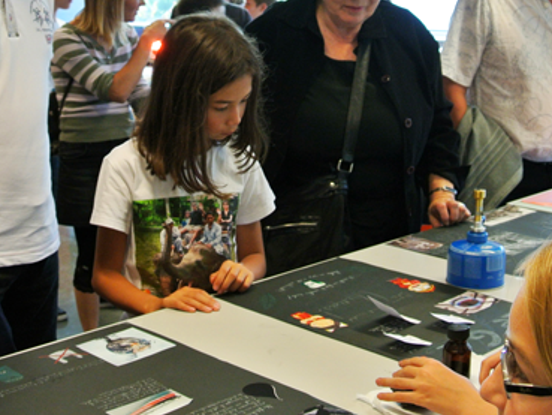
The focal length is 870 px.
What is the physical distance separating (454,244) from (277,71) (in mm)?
756

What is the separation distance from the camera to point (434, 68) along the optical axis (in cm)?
251

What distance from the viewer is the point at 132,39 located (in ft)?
12.7

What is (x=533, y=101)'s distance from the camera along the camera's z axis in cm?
277

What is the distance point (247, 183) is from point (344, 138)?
0.35 meters

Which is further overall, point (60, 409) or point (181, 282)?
point (181, 282)

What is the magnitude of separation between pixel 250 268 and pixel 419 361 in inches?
31.1

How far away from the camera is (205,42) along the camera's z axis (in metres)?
1.93

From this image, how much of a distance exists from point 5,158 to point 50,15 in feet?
1.45

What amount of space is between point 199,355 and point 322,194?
2.89 ft

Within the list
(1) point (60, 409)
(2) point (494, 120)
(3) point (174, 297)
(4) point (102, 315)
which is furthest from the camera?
(4) point (102, 315)

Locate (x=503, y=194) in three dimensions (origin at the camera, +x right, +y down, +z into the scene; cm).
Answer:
(70, -4, 267)

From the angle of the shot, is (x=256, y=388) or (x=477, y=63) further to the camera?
(x=477, y=63)

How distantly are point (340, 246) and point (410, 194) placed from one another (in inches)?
10.6

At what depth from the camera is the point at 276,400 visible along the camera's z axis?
4.42ft

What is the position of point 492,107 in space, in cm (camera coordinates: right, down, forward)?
(71, -33, 283)

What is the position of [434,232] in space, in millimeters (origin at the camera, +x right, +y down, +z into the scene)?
(430, 69, 2343)

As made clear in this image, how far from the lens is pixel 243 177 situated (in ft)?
6.88

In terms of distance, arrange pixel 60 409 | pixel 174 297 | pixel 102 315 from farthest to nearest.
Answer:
1. pixel 102 315
2. pixel 174 297
3. pixel 60 409

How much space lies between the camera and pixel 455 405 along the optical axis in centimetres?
128

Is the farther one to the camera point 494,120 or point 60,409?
point 494,120

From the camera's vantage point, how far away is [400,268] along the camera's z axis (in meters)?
2.04

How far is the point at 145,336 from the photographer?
5.25ft
